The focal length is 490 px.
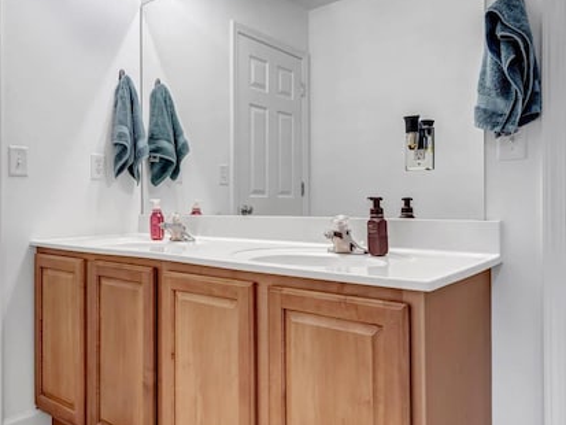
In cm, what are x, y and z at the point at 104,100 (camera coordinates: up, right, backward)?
(51, -82, -224)

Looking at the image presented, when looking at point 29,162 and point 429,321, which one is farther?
point 29,162

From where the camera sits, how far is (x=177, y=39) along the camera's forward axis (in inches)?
90.6

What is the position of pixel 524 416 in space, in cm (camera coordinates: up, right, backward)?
(-57, 67, -136)

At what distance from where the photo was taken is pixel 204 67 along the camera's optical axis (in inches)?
86.6

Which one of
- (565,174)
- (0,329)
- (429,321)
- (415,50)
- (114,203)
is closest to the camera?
(429,321)

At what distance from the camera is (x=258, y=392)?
4.02 feet

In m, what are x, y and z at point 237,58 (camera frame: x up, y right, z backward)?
(0.65, -0.19, -2.08)

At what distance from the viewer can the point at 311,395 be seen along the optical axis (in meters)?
1.12

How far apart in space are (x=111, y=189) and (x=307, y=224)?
39.4 inches

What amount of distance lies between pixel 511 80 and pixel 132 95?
165 cm

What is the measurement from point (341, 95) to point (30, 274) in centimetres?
144

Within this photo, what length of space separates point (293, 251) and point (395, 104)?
0.59m

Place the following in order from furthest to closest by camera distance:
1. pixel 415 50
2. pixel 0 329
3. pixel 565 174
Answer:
pixel 0 329 > pixel 415 50 > pixel 565 174

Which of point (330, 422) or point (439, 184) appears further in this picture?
point (439, 184)

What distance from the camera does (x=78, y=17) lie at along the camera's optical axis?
2.15m

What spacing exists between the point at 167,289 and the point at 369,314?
0.68 metres

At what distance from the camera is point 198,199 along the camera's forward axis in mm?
2226

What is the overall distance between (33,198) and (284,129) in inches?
41.9

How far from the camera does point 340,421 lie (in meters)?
1.07

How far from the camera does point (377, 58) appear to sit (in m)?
1.68

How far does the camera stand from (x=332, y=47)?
70.3 inches

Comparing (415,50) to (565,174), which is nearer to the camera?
(565,174)
